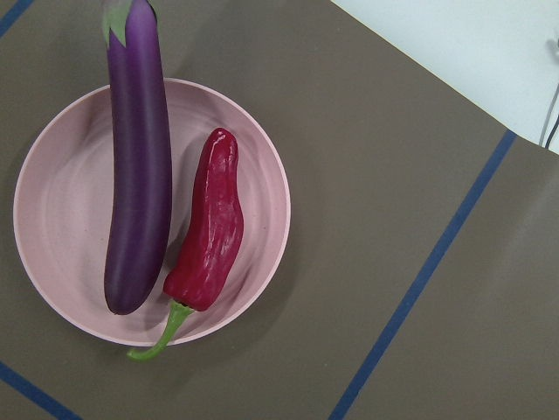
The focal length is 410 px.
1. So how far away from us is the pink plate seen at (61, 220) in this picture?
The pink plate seen at (61, 220) has a depth from the camera of 0.311 m.
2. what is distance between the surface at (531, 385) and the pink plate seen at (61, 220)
Taking depth into account, the surface at (531, 385) and the pink plate seen at (61, 220) are 0.399 m apart.
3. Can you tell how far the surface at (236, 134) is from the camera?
The surface at (236, 134) has a depth from the camera of 0.328 m.
